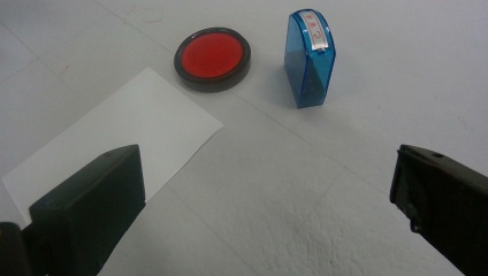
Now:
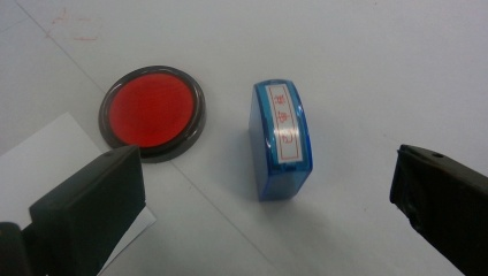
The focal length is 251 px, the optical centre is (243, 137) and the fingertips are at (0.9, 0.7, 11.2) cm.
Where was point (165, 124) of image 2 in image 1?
[223, 63]
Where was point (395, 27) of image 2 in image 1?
out of view
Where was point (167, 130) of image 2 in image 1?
[226, 66]
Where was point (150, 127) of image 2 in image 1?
[212, 65]
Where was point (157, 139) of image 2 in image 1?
[219, 72]
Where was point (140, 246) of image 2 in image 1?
[215, 142]
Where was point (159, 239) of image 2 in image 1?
[228, 137]
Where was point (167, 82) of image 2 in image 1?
[220, 37]
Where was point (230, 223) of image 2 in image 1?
[278, 123]
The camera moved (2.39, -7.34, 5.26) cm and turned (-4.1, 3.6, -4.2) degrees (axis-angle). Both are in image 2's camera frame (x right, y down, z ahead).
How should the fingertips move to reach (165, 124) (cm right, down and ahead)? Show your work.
Match in image 1: (223, 63)
Lens distortion: small
With the camera's turn undone = (223, 63) rotated by (4.1, -3.6, 4.2) degrees = (213, 41)
Shift in y = 41 − 124 = -83 px
Pixels from centre = 41 − 137 = -96 px
Depth = (focal length × move down − pixels from centre × move ahead) ÷ shift = (251 × (-7.34) − (-96) × 5.26) ÷ (-83) = (-1842.34 − (-504.96)) ÷ (-83) = -1337.38 ÷ (-83) = 16.1 cm
Right of the camera = (x − centre x) × depth ÷ focal length = (165 − 243) × 16.1 ÷ 251 = -5.0 cm
Down from the camera = (y − centre y) × depth ÷ focal length = (124 − 137) × 16.1 ÷ 251 = -0.8 cm
Offset = (right, down, depth) − fingertips = (-5.0, -0.8, 16.1) − (0.9, 0.7, 11.2) = (-5.9, -1.5, 4.9) cm
Between the fingers? no
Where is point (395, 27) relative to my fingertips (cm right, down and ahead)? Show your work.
Match in image 1: out of view, so can't triangulate
Estimated depth ≈ 20.8 cm
Right of the camera ≈ 12.7 cm
Down from the camera ≈ -9.3 cm
Offset = (right, down, depth) − fingertips = (12.7, -9.3, 20.8) − (0.9, 0.7, 11.2) = (11.8, -10.0, 9.6) cm
Between the fingers? no
